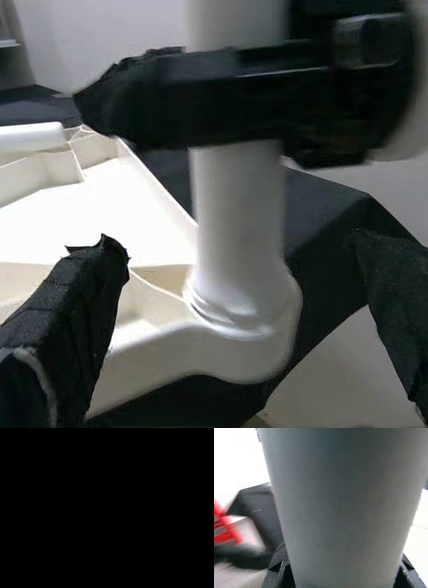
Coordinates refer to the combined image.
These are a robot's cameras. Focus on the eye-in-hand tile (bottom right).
how much further is point (x=276, y=562) than point (x=308, y=471) from the cam
[centimetres] Digits only. 2.5
How far back from the lens is the leg @ (x=344, y=504) in centimetres? Digits only. 4.3
How far does point (x=326, y=507) lie from the point of view of this shot in centimetres? Digits only. 4.5
